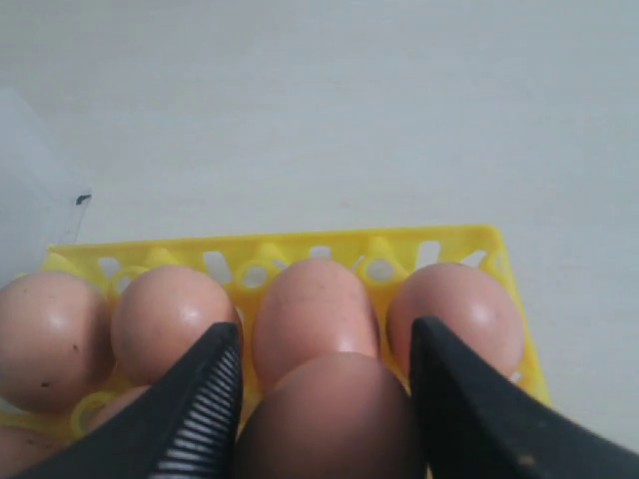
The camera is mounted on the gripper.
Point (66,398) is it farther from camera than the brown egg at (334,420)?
yes

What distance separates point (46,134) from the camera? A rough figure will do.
30 cm

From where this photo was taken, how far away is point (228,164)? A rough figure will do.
28 cm

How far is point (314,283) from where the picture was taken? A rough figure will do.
15 cm

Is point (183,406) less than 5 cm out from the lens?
no

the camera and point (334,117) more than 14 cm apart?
yes

